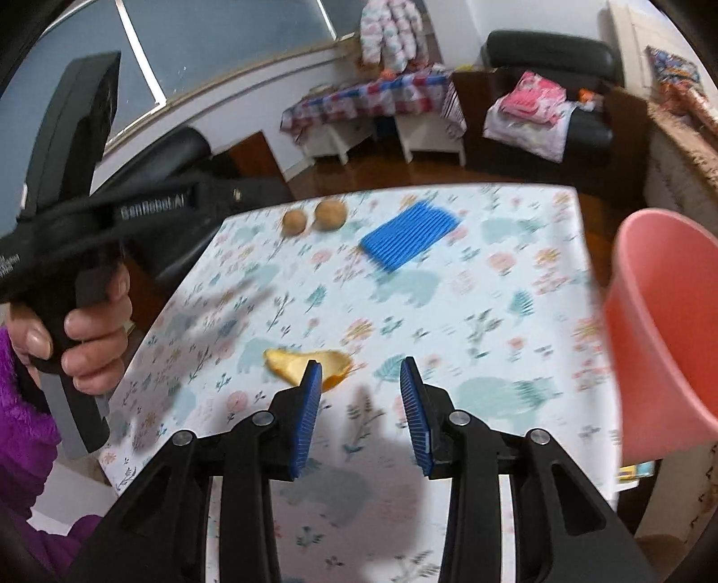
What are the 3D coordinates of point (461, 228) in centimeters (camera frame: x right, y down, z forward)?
(10.1, -6.7, 25.8)

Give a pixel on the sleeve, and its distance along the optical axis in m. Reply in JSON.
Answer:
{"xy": [410, 235], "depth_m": 0.260}

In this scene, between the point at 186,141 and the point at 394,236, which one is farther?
the point at 186,141

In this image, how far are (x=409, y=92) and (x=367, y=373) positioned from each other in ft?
4.749

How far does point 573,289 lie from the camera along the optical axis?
16.8 centimetres

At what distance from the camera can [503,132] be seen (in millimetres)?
930

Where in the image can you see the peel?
(302, 361)

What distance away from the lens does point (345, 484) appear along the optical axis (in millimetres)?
140

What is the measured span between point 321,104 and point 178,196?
183.4cm

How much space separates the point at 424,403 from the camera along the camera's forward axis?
8.8 cm

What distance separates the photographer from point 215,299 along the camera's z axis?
1.020 feet

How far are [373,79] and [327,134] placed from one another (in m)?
0.521

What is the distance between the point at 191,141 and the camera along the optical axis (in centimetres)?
114.2

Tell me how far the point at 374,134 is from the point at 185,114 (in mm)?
1434

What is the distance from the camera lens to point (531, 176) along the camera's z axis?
1.029m

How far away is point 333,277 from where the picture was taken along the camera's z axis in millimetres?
267

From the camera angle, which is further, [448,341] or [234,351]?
[234,351]

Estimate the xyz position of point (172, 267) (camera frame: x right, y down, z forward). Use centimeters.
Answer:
(-71.4, -10.7, 87.0)

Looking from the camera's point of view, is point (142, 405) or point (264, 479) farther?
point (142, 405)
